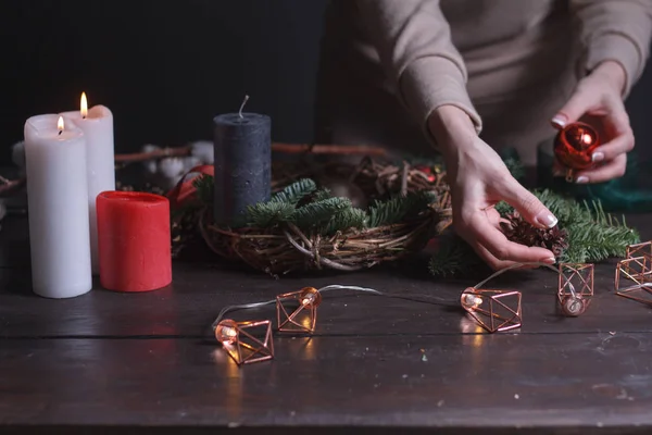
Relative to the camera, the pine cone sits at a depth of 4 ft.
From where the picture was taken, the dark gray candle at (241, 164) is about 4 ft away.
The camera is separated from the red christmas bauble by 5 ft.
The red pillar candle at (134, 240) sits 4 ft from the camera.
Comparing how far the tall white candle at (58, 207) and the spot at (643, 1) are from the camera, the nearer is the tall white candle at (58, 207).
